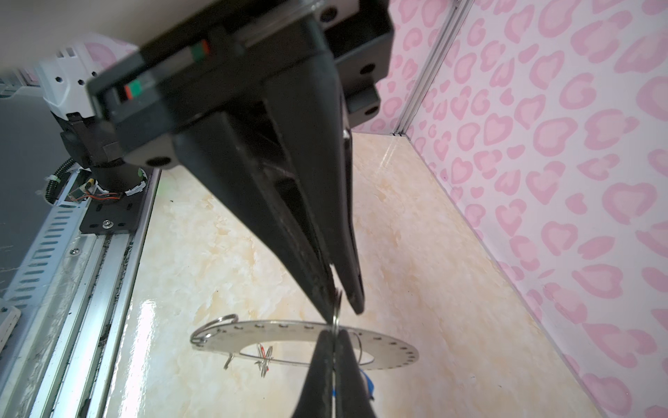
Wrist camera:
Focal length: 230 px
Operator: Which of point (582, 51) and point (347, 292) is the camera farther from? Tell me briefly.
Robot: The farther one is point (582, 51).
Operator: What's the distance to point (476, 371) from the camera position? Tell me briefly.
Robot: 38.6 centimetres.
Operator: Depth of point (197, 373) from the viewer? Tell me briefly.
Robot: Roughly 29.5 centimetres.
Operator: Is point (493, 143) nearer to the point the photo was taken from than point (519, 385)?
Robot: no
